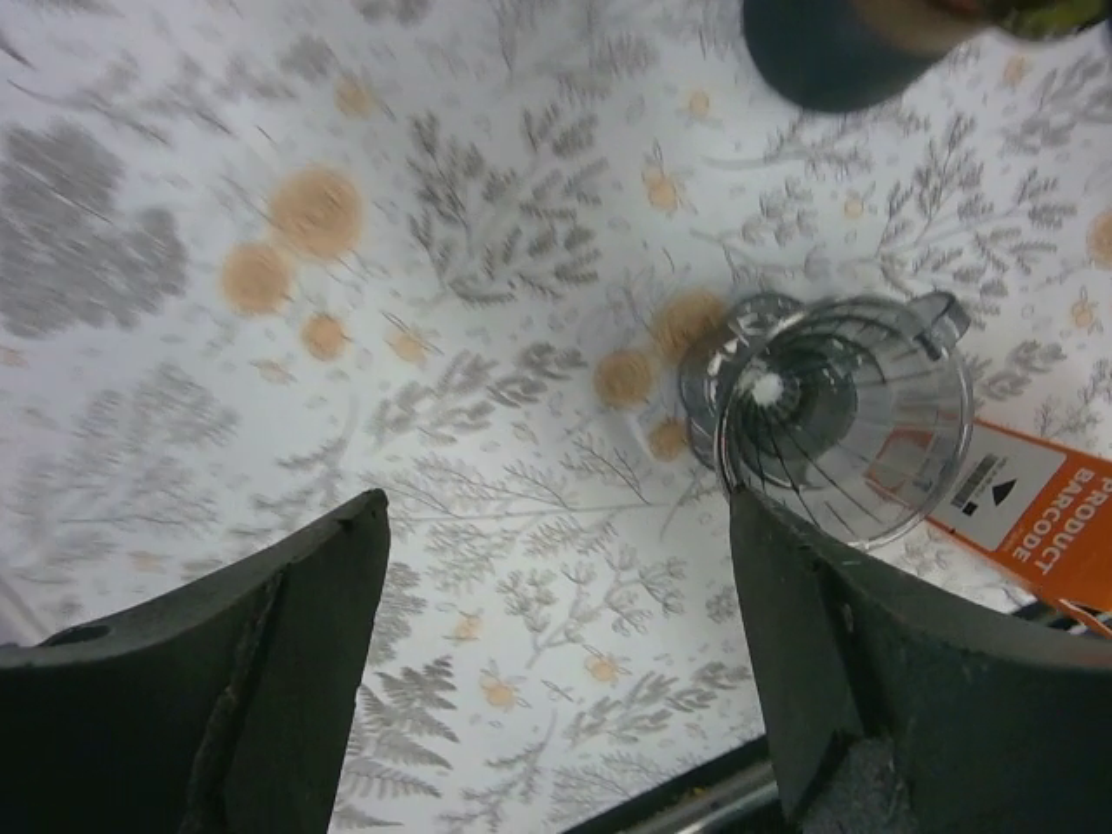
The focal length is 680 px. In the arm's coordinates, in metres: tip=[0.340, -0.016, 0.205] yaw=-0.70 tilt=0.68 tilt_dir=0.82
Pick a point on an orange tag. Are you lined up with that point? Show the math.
Orange tag: at (1041, 508)
Spot straight below the gripper: (543, 388)
Error right in the picture: about 0.189 m
Error up in the picture: about -0.035 m
Picture right, in the arm's axes = (cos(yaw), sin(yaw)) = (cos(-0.70), sin(-0.70)) = (0.765, -0.644)
Picture up, in the arm's axes = (-sin(yaw), cos(yaw)) = (0.644, 0.765)
Move = error right * picture right + error up * picture up = 0.189 * (0.765, -0.644) + (-0.035) * (0.644, 0.765) = (0.122, -0.148) m
New position = tip + move = (0.340, -0.016) + (0.122, -0.148) = (0.462, -0.164) m
Distance to move = sqrt(0.122^2 + (-0.148)^2) = 0.192 m
Lined up (within 0.02 m)? 0.192 >= 0.02, so no
